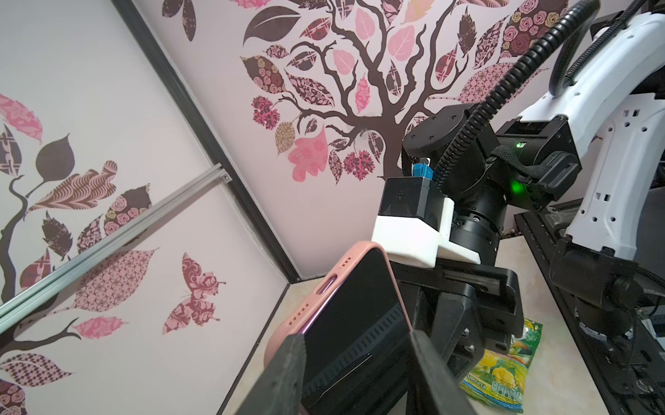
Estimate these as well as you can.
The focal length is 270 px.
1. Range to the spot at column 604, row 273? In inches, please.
12.7 inches
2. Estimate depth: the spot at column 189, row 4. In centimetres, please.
68.4 centimetres
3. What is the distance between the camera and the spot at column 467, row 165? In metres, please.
0.220 metres
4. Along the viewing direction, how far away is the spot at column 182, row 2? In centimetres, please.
68.6 centimetres
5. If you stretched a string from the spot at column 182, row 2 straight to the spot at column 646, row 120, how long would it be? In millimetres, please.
928 millimetres
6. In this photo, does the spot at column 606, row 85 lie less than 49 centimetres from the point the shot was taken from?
yes
